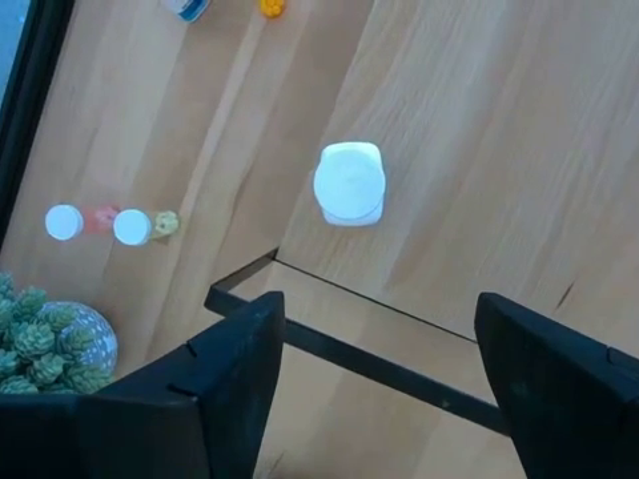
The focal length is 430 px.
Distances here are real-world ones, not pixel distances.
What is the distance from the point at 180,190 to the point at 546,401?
0.361 metres

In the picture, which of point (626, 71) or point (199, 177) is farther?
point (199, 177)

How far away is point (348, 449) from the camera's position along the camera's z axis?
393 millimetres

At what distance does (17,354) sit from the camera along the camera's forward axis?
0.300 meters

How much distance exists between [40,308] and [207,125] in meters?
0.194

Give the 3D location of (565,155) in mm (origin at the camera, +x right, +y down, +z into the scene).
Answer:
(177, -61, 301)

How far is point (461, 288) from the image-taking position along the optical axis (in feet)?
1.048

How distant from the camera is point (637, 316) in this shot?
1.138 feet

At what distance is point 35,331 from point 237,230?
0.539ft

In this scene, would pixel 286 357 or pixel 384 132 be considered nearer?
pixel 384 132

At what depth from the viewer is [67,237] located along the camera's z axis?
33.5cm

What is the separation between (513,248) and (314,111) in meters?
0.193

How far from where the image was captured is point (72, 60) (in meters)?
0.386

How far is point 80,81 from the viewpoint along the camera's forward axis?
38.7 cm

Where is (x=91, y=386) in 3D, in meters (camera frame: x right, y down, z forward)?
(-0.173, 0.112, 0.332)

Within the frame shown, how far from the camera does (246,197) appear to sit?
37.9cm
